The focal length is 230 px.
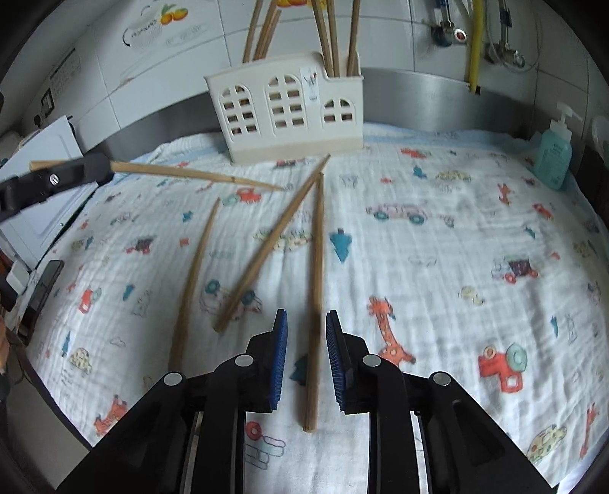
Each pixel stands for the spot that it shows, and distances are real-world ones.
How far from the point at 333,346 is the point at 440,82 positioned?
45.2cm

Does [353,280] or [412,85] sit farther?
[412,85]

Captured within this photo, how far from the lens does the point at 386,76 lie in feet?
0.941

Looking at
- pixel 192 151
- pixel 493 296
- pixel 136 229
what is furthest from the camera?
pixel 192 151

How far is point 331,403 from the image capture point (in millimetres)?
106

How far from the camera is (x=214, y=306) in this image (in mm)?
156

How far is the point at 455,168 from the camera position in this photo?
0.242 m

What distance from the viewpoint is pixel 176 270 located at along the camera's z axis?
7.32 inches

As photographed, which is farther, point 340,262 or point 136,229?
point 136,229

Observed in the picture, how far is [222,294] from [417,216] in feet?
0.581

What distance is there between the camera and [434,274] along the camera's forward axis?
151mm

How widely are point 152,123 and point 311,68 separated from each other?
15.03 inches

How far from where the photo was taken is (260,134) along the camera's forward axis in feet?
0.887

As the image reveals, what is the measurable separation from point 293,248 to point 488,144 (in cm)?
43.7

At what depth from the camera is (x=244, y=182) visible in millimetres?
267

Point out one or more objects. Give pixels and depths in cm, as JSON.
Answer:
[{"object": "round wooden chopstick", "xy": [316, 288], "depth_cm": 15.6}]

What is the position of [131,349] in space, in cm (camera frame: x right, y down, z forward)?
(-13.5, 7.2, 13.7)

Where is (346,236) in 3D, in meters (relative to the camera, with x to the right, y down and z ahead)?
(0.034, -0.018, 0.184)
